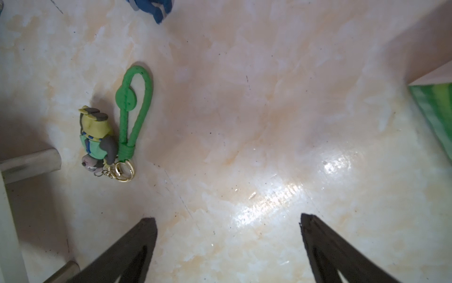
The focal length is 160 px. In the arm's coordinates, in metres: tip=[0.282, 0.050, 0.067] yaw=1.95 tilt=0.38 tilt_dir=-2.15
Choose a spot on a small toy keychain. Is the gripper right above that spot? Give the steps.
Small toy keychain: at (99, 143)
Where the gripper would land: (242, 185)
Offset right in the image ≈ -0.142 m
Offset up in the image ≈ 0.036 m
Image right, in the arm's axes = (cos(yaw), sin(yaw)) = (cos(1.95), sin(1.95)) = (-0.370, 0.929)
Image up, in the arm's axes = (-sin(yaw), cos(yaw)) = (-0.929, -0.370)
Move = offset right · image right + offset up · image up = -0.142 · (-0.370, 0.929) + 0.036 · (-0.929, -0.370) = (0.019, -0.145) m
Goal = tip + move = (0.282, 0.050) + (0.019, -0.145) = (0.301, -0.095) m
Distance to move = √(0.019² + (-0.145)²) = 0.146 m
Lined up (within 0.02 m)? 0.146 ≥ 0.02, so no
